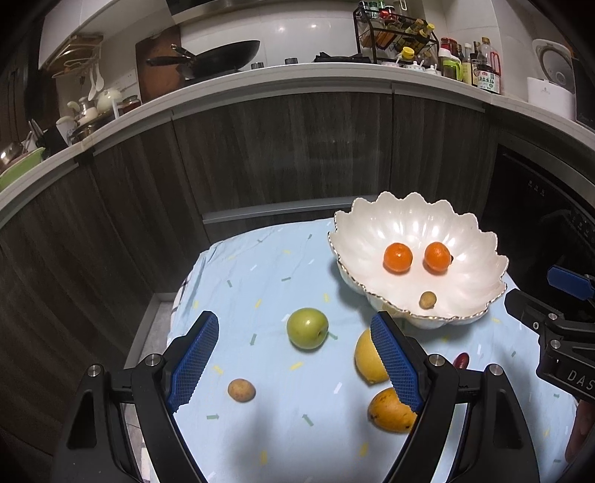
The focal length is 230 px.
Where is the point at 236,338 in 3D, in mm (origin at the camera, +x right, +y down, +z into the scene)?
(-77, 123, 267)

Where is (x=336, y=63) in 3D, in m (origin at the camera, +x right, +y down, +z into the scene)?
(0.094, -0.424, 0.418)

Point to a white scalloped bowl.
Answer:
(357, 238)

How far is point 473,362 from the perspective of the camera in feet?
0.63

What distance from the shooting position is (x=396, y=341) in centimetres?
8.2

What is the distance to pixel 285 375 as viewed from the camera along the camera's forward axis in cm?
22.6

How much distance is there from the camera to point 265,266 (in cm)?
37.7

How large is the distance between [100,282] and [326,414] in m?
0.80

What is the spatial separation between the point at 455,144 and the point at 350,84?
380 millimetres

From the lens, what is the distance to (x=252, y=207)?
0.67 meters

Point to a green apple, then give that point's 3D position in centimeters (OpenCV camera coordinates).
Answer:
(307,328), at (1.1, 9.4, 23.5)

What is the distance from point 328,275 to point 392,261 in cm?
10.0

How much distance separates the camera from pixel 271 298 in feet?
1.05

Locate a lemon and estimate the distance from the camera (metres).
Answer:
[368,359], 0.197 metres

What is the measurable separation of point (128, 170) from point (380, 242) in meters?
0.73

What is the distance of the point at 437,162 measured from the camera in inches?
23.30

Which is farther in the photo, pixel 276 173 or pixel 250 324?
pixel 276 173

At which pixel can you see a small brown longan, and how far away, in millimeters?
[427, 300], 262 millimeters

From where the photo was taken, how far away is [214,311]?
0.997 feet

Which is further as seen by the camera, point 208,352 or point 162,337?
point 162,337

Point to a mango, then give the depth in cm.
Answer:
(391,410), 15.6 cm

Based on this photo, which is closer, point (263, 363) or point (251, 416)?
point (251, 416)
